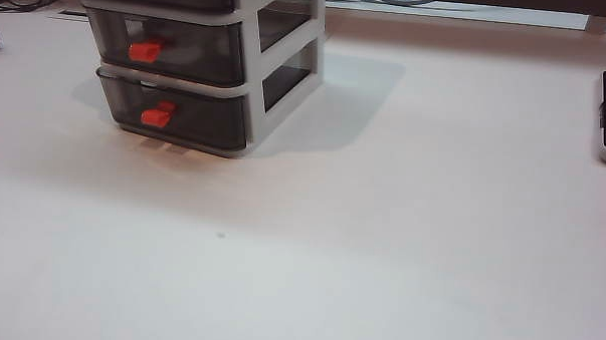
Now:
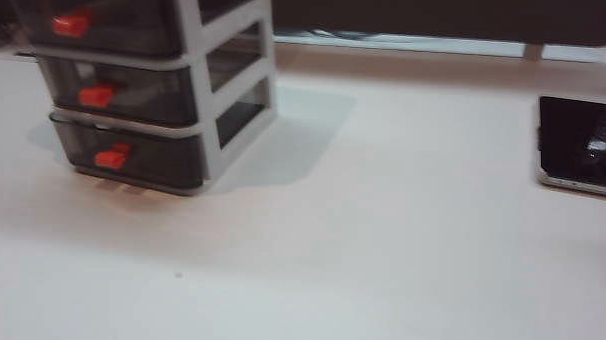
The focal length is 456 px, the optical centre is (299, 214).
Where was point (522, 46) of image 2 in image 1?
[585, 18]
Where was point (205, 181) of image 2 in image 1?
[249, 144]
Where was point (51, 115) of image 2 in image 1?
[98, 70]
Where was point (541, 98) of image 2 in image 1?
[605, 73]
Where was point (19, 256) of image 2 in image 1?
[65, 209]
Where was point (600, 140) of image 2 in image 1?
out of view
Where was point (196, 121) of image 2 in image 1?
[244, 81]
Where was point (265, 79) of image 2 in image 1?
[314, 42]
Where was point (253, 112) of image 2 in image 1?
[299, 77]
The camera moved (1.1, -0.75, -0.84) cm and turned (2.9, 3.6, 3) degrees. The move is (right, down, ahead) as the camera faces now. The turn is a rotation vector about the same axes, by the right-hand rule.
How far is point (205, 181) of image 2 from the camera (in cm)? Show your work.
In image 1: (249, 144)
Lens distortion: small
Corrected for the turn = (249, 144) rotated by (-2.9, -3.6, -3) degrees = (217, 170)
Parallax in x = 217 − 205 = 12 px
Pixels from centre = 217 − 299 = -82 px
Depth = (focal length × move right − pixels from centre × move ahead) ÷ parallax = (456 × 1.1 − (-82) × (-0.84)) ÷ 12 = (501.6 − 68.88) ÷ 12 = 432.72 ÷ 12 = 36.1 cm
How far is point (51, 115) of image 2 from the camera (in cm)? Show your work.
In image 1: (98, 70)
Lens distortion: small
Corrected for the turn = (98, 70) rotated by (-2.9, -3.6, -3) degrees = (59, 103)
Parallax in y = 103 − 115 = -12 px
Pixels from centre = 103 − 214 = -111 px
Depth = (focal length × move down − pixels from centre × move ahead) ÷ parallax = (456 × (-0.75) − (-111) × (-0.84)) ÷ (-12) = (-342 − 93.24) ÷ (-12) = -435.24 ÷ (-12) = 36.3 cm
